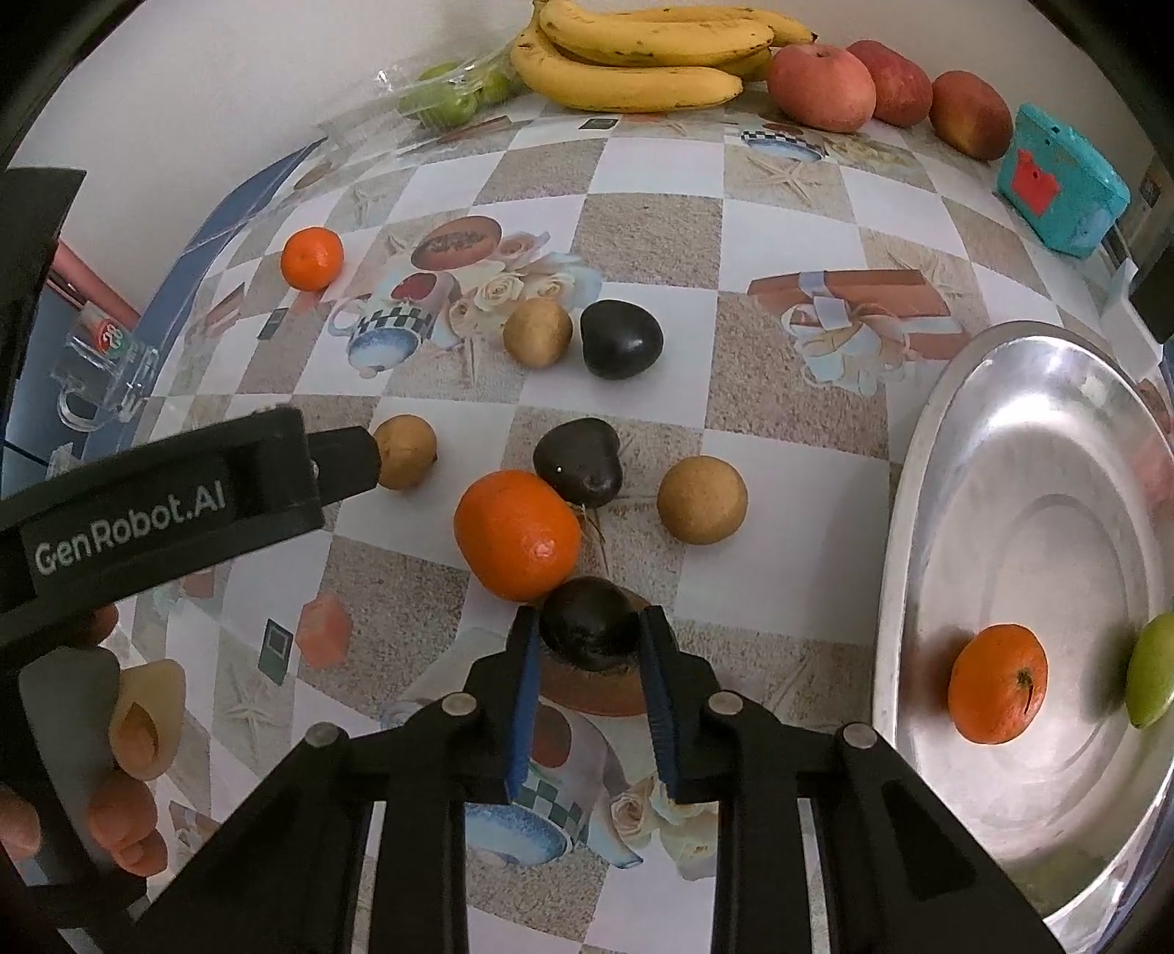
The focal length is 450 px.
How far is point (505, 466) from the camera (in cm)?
15.6
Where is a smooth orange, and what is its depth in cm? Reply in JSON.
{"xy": [515, 531], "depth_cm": 11.4}
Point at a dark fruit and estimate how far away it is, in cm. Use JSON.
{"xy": [577, 455], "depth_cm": 13.1}
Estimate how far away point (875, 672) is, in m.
0.09
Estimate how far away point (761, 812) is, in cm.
5.1
